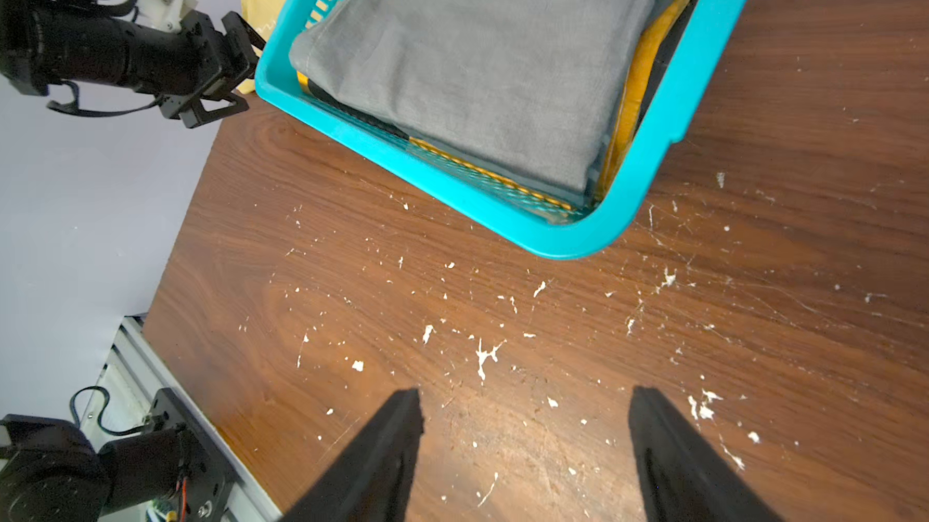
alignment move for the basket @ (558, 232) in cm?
2.4 centimetres right / 1.3 centimetres up
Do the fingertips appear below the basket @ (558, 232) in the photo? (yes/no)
yes
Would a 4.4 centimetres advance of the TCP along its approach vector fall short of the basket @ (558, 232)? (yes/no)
yes
